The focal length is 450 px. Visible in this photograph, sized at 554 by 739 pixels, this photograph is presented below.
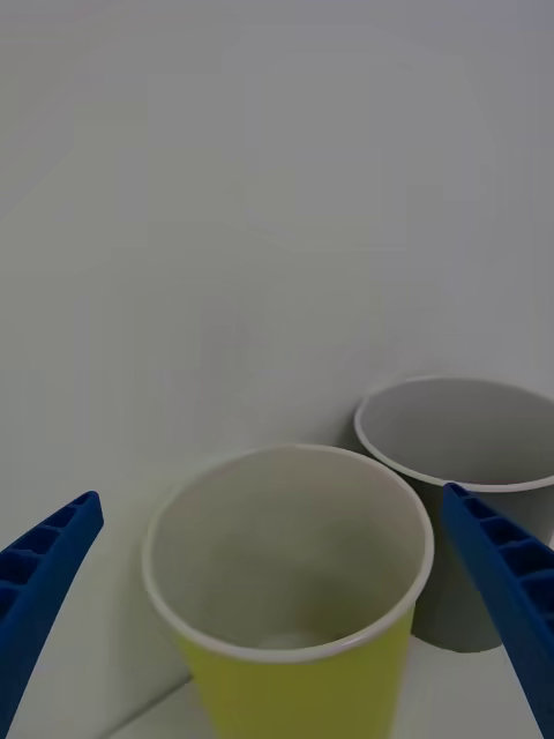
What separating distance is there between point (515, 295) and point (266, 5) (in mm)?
459

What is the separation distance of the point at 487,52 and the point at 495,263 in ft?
0.733

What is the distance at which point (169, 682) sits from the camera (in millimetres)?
448

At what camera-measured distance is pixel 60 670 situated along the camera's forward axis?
0.367 m

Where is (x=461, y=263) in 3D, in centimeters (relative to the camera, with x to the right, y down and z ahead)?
(21.5, -12.5, 52.2)

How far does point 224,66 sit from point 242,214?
0.327ft

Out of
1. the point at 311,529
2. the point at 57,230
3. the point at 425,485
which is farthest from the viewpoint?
the point at 311,529

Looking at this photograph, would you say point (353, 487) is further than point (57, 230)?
Yes

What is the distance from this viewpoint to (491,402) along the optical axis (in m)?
0.505

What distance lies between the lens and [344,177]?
40.0cm

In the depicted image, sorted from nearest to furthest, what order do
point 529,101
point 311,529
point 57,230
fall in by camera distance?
point 57,230 < point 311,529 < point 529,101

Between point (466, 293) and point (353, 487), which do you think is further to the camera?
point (466, 293)

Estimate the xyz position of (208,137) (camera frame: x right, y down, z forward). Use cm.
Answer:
(-4.8, -16.8, 32.4)

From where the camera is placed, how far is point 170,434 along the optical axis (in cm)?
36.3

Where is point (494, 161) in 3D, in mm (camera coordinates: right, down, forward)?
(247, -238, 506)

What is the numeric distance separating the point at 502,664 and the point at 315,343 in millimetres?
368

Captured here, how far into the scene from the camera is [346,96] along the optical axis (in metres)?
0.378

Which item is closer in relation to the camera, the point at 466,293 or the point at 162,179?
the point at 162,179

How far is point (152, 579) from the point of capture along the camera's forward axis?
0.999 feet

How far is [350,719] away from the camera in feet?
0.963

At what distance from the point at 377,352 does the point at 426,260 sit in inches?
4.47

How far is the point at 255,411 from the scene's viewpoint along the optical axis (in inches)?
16.11

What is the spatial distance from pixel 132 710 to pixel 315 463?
0.297 m
